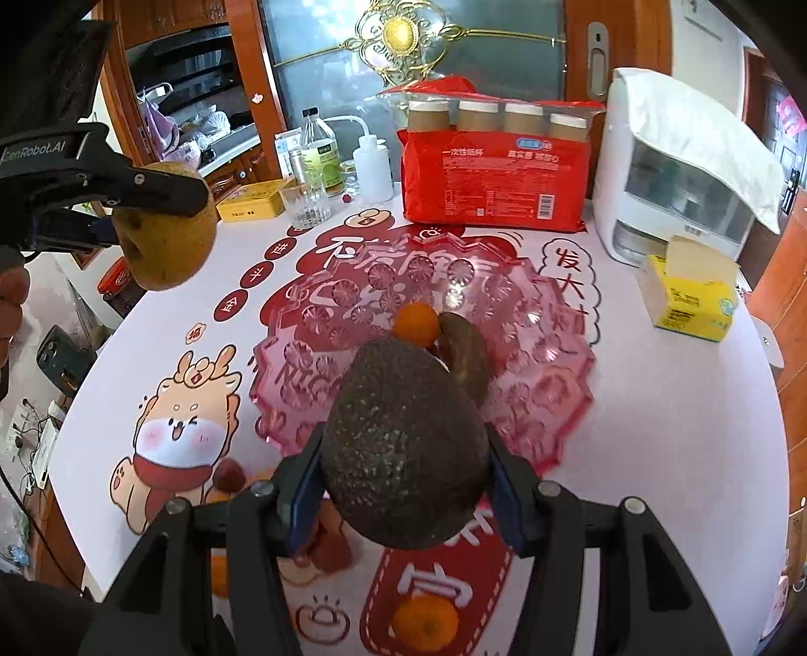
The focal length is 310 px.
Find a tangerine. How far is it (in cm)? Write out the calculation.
Pixel: (416, 323)
Edge pixels: (396, 314), (440, 331)
Size in the image = √((440 - 396)² + (331 - 314)²) = 47 px
True size ≈ 4.4 cm
Distance from the camera = focal length · true size / size in the image = 310 · 4.4 / 47 = 29.0 cm
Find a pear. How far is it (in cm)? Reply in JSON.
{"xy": [172, 252], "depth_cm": 11.1}
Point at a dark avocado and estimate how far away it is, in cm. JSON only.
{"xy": [399, 404], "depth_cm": 9.1}
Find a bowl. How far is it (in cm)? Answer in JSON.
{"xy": [545, 353], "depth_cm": 24.6}
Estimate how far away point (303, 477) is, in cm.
8.3
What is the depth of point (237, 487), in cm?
22.3
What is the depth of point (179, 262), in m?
0.12
